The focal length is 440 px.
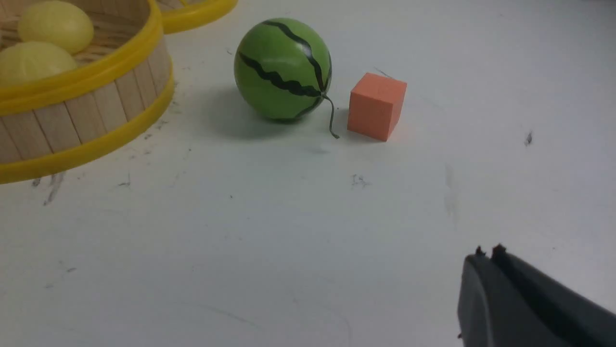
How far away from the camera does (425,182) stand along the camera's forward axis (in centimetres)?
31.6

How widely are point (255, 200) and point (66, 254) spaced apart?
12.0cm

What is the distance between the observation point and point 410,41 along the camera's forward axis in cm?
46.5

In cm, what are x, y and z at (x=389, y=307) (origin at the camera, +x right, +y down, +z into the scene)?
(4.0, 7.1, 24.5)

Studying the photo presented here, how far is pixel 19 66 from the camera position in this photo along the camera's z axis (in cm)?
30.4

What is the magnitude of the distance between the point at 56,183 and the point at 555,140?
1.240 ft

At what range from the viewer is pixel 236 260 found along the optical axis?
0.27 m

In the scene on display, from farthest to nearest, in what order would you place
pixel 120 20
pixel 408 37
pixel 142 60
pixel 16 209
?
1. pixel 408 37
2. pixel 120 20
3. pixel 142 60
4. pixel 16 209

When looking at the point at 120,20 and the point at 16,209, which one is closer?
the point at 16,209

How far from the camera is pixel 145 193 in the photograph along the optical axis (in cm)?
30.4

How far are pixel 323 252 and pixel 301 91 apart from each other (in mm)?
124

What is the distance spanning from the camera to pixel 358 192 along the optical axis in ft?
1.01

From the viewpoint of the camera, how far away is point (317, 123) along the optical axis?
36.3 centimetres

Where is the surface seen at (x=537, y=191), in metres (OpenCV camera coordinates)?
(0.156, 0.007, 0.310)

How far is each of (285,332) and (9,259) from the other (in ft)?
0.58

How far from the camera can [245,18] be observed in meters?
0.50

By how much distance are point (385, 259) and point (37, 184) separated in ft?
0.81

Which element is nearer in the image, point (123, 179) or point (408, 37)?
point (123, 179)

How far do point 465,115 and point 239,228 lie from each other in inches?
8.48

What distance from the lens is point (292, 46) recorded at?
1.031 feet

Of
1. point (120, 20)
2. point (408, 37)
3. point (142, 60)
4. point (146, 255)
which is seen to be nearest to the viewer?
point (146, 255)

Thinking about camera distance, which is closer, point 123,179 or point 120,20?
point 123,179

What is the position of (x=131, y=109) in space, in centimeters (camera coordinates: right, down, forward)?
(-14.1, -5.5, 33.3)
